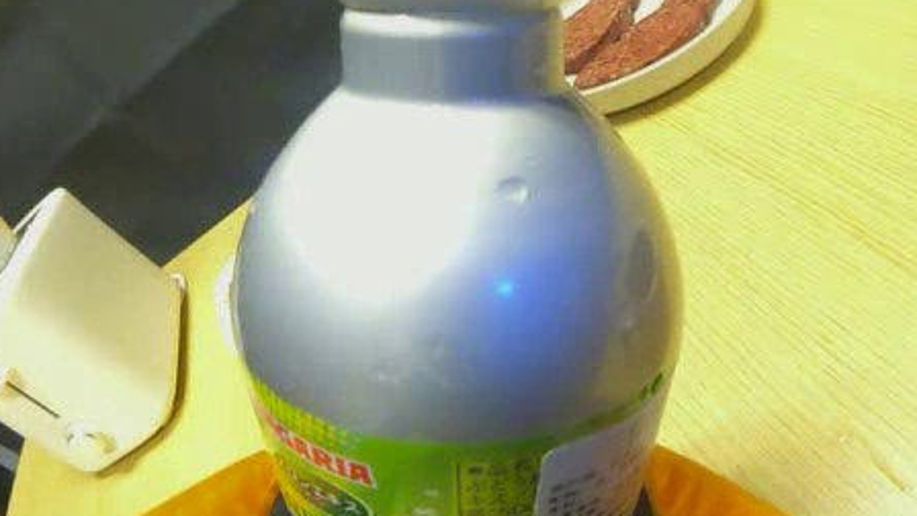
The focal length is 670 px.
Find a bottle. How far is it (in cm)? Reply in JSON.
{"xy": [457, 269], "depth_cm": 7.3}
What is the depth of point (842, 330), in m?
0.229
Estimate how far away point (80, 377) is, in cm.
36.0
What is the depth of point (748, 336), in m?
0.253
